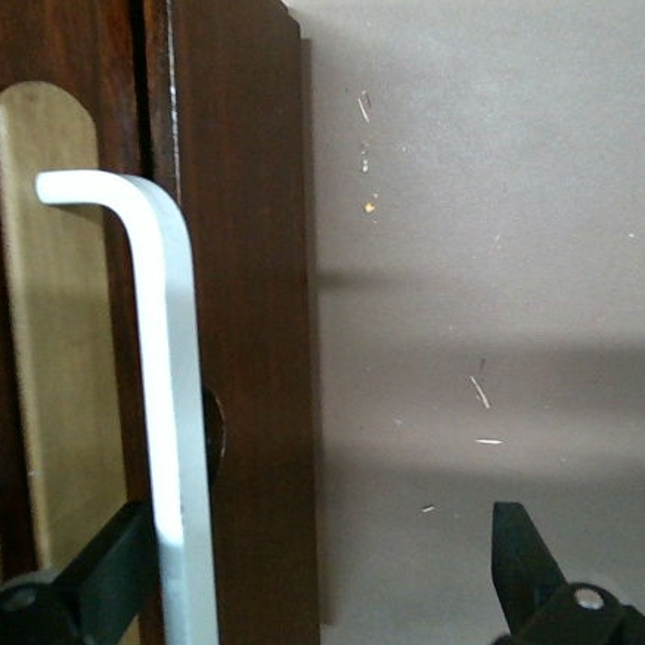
1. vertical offset of the handle at (167, 384) from the tool axis in the gripper's frame? Use inches. Return JSON. Positive means up.
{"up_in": 1.8}
2. to reach the handle at (167, 384) do the jaws go right? Return JSON.
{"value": false}
3. find the forward offset of the drawer at (232, 310) from the fingertips along the approach axis
Use inches. Return JSON.
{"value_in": 1.7}
4. gripper has to go left to reach the drawer at (232, 310)? Return JSON.
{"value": true}
